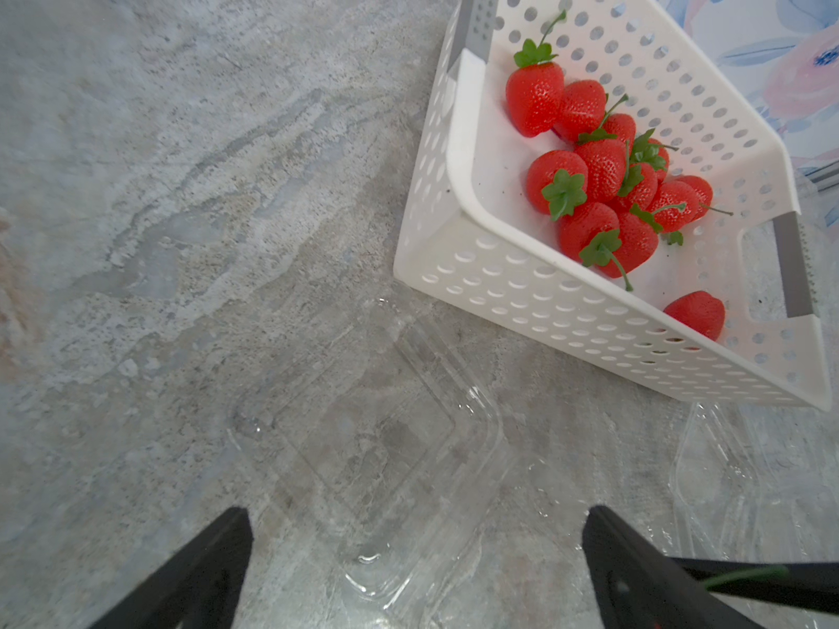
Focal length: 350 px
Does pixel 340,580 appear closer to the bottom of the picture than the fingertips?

yes

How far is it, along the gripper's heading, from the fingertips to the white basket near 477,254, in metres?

~0.071 metres

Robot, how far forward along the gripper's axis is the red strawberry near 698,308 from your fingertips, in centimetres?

~18.9 centimetres

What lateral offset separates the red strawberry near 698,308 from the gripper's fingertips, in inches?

right by 8.7 inches

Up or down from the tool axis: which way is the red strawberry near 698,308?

down

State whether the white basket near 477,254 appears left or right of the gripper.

right

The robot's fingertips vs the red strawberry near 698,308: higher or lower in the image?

lower

